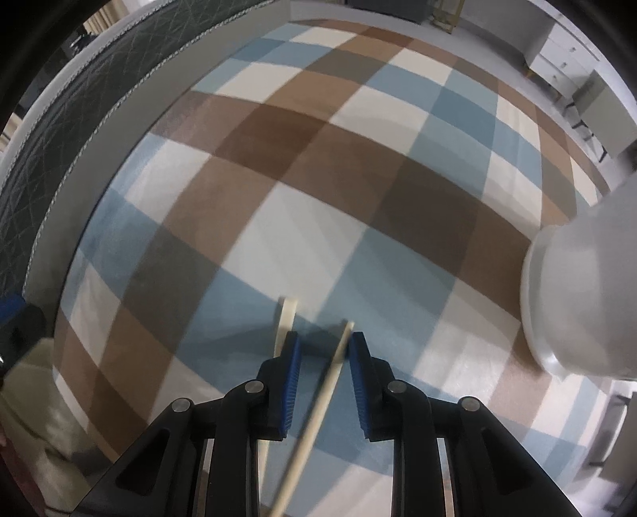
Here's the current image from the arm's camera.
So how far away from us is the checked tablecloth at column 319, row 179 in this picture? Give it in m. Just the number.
0.142
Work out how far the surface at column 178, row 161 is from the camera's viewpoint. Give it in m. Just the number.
0.148
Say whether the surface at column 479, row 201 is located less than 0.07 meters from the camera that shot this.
No.
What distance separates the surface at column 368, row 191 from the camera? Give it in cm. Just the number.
14.1
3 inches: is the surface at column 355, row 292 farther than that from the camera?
Yes.
